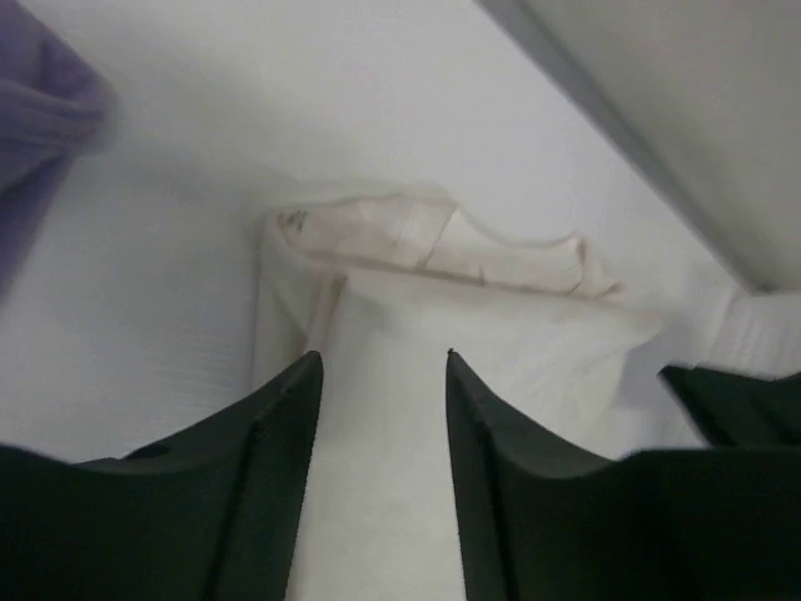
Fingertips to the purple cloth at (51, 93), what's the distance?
It's 4.8 inches.

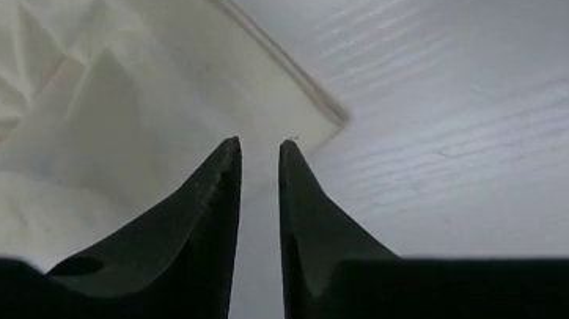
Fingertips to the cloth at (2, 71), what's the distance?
It's 7.9 inches.

